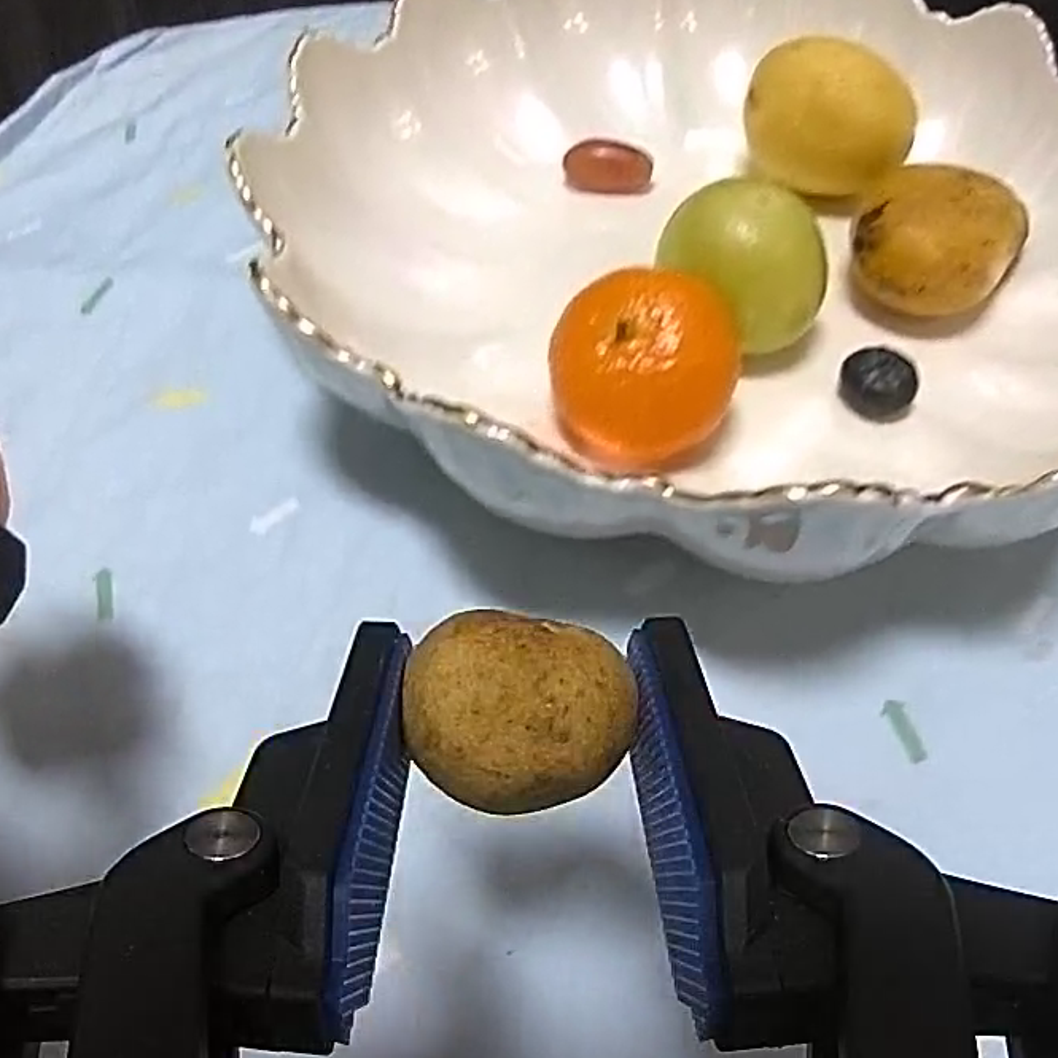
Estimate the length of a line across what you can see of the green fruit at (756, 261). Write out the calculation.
Actual size ≈ 4.6 cm
Edge pixels: (692, 195), (814, 321)
Size in pixels = √((814 - 692)² + (321 - 195)²) = 175 px
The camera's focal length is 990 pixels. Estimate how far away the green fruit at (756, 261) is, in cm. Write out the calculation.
Distance = focal length × actual size / size in pixels = 990 × 4.6 / 175 = 26.0 cm
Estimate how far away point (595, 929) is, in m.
0.168
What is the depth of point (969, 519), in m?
0.175
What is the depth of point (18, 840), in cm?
17.7
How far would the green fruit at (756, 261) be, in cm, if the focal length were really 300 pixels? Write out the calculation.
Distance = focal length × actual size / size in pixels = 300 × 4.6 / 175 = 7.9 cm
